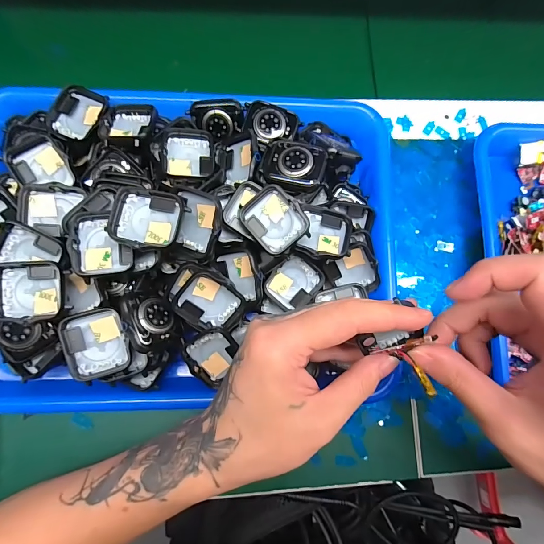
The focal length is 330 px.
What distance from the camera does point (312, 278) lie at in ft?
0.861

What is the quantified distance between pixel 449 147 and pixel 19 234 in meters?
0.361

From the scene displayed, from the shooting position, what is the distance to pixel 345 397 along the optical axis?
0.556 feet

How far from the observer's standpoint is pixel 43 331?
0.225 metres

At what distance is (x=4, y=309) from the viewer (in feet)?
0.705

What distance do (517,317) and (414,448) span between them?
156 millimetres

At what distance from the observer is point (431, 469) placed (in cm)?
25.0

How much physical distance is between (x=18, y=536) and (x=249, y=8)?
1.121 meters

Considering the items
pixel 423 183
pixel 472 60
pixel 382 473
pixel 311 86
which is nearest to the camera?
pixel 382 473

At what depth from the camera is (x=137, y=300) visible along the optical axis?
22.2 cm

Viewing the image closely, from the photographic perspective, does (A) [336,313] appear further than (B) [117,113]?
No

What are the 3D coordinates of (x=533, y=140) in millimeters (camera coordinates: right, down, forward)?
(240, -117, 295)

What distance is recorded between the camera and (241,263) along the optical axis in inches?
9.73

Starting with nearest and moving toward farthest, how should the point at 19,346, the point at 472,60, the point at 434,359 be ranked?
the point at 434,359, the point at 19,346, the point at 472,60

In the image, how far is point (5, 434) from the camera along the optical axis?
0.252 metres

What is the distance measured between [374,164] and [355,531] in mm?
347

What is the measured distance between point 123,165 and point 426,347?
0.244 meters

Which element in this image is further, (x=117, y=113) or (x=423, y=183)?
(x=423, y=183)

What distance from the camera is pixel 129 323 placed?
0.705ft

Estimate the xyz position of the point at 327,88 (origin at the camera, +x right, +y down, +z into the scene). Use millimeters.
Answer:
(121, -383, 720)

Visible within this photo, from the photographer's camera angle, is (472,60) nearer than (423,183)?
No

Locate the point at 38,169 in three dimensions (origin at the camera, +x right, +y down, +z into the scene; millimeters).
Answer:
(-170, -73, 256)

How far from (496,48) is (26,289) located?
1.580 meters
